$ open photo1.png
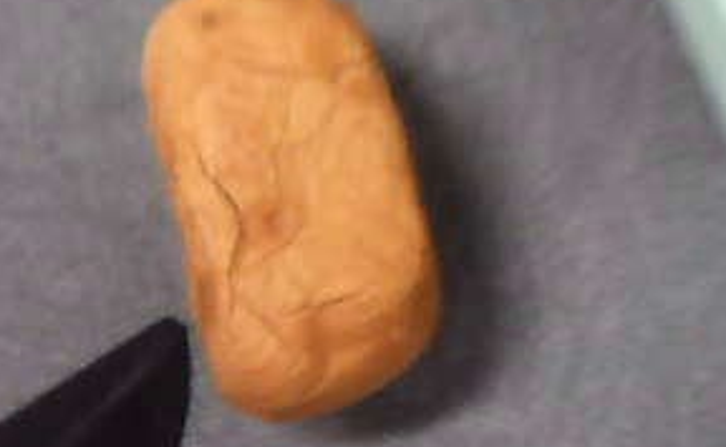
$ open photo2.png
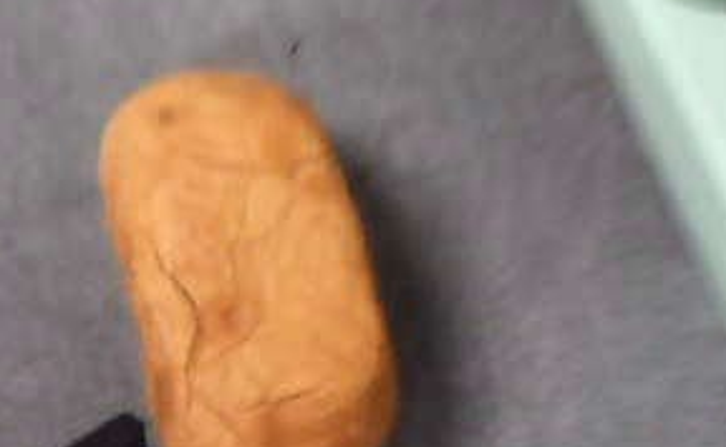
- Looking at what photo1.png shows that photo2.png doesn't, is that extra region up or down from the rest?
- Down
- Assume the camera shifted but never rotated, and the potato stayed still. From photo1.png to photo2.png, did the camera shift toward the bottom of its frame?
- No
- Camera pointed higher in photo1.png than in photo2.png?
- No
